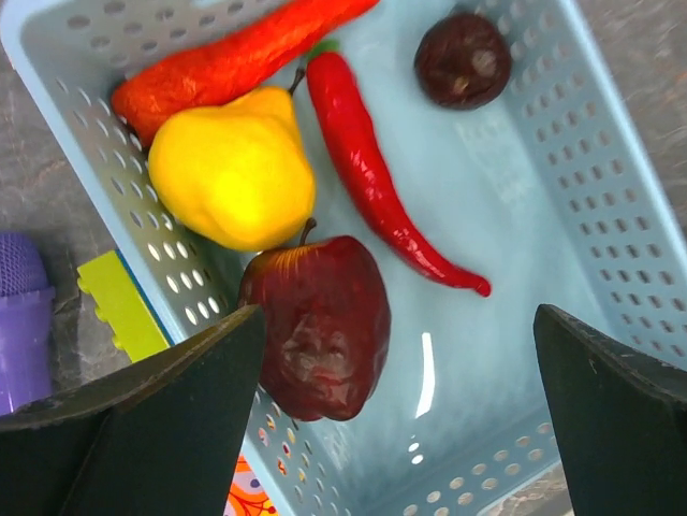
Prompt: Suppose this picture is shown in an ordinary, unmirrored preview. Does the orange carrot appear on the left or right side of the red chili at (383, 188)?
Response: Left

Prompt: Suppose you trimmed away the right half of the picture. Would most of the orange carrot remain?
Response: Yes

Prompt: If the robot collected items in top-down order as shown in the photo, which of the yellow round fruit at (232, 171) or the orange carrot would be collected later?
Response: The yellow round fruit

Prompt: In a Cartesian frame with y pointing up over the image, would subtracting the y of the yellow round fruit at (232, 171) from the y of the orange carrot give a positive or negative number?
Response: Positive

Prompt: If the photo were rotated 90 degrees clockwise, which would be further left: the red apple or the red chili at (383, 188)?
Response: The red apple

